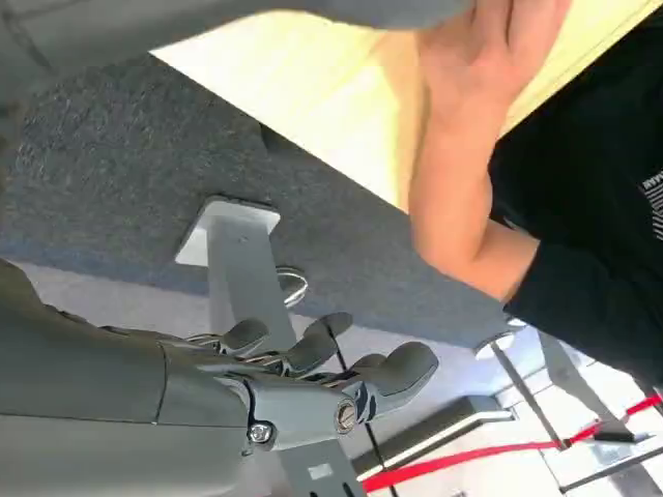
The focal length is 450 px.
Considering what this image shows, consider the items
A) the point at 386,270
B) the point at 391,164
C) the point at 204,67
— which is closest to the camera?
the point at 204,67

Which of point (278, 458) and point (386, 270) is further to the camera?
point (386, 270)

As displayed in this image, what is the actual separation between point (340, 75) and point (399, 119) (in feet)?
0.29

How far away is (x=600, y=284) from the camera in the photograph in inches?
19.99

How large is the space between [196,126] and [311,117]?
0.92 meters

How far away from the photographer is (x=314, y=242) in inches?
72.57

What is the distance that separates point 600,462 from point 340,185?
15.626 feet

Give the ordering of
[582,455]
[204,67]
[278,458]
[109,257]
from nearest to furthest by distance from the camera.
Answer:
[204,67] < [278,458] < [109,257] < [582,455]

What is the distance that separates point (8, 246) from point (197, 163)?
24.51 inches

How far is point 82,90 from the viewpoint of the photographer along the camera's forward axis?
3.327ft

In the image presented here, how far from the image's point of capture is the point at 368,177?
0.49 m

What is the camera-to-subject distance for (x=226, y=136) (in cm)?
128.0

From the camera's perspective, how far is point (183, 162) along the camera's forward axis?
4.217 ft

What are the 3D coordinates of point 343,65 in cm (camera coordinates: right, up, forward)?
(0.9, 15.2, 37.4)

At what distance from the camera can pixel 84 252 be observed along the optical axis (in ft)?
4.58

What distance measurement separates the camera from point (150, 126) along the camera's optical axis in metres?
1.16

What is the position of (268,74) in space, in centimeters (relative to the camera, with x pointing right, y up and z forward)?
(-5.0, 13.8, 35.2)

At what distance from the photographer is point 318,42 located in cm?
35.0

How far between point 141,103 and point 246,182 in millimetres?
430

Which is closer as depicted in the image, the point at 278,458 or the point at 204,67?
the point at 204,67

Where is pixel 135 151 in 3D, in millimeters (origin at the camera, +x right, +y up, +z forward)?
(-540, 267, 1192)

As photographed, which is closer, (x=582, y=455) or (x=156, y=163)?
(x=156, y=163)

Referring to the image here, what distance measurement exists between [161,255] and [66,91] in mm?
669
